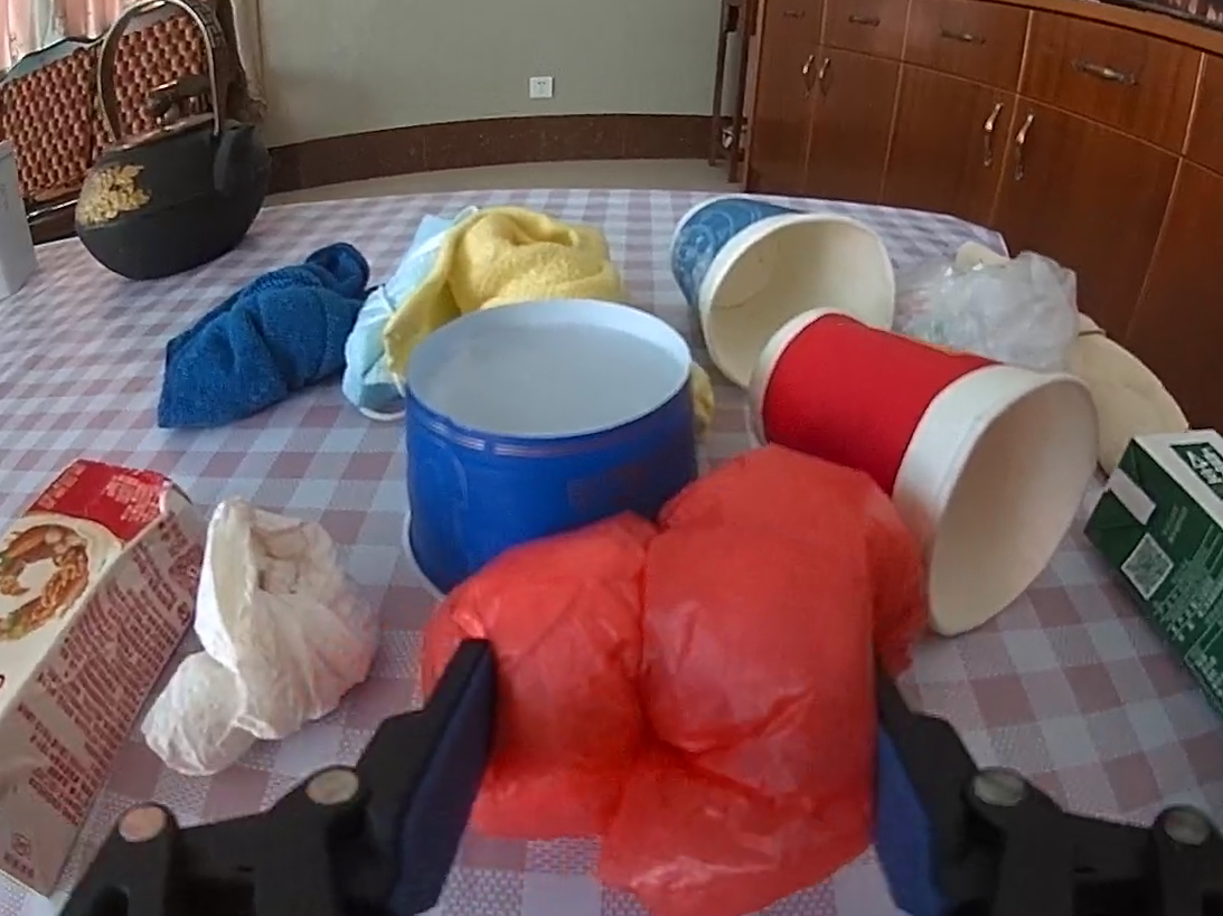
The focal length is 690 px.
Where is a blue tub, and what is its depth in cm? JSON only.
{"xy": [546, 416], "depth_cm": 14.0}
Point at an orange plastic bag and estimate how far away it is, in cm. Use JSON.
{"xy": [558, 607], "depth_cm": 10.3}
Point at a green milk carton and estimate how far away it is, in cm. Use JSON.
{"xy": [1217, 557], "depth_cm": 13.3}
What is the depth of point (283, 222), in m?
0.427
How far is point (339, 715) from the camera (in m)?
0.135
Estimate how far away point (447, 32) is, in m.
1.989
